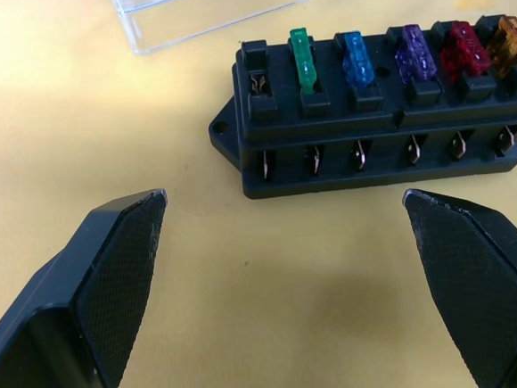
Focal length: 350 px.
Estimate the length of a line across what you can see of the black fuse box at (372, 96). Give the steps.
True size ≈ 5.1 cm
Endpoints: (366, 37), (381, 184)
Size in pixels = √((381 - 366)² + (184 - 37)²) = 148 px
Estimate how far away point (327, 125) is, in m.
0.105
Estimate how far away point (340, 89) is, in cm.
11.0
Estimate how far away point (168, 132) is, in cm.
13.8
